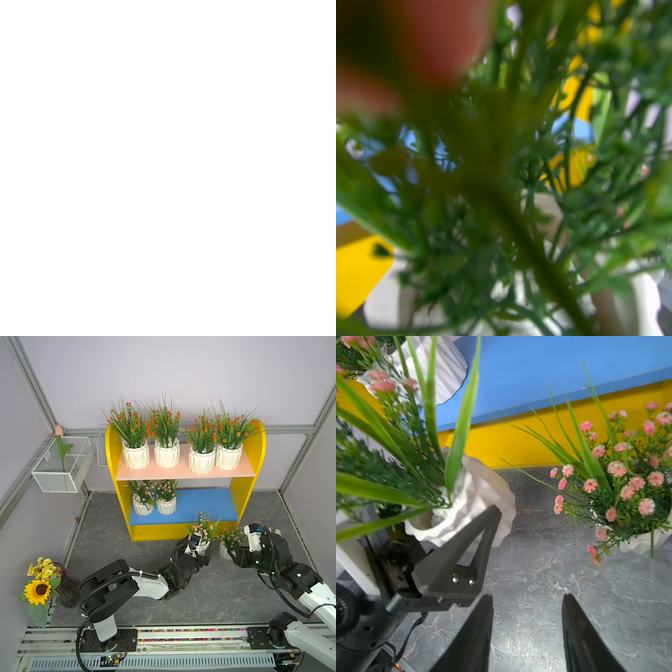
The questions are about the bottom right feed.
[request] How much does the wrist need to advance for the fingertips to be even with the white flower pot near (642, 540)? Round it. Tell me briefly.
[reply] Close to 9 centimetres.
[request] Would you need to slide right to line up with the white flower pot near (642, 540)?
[reply] yep
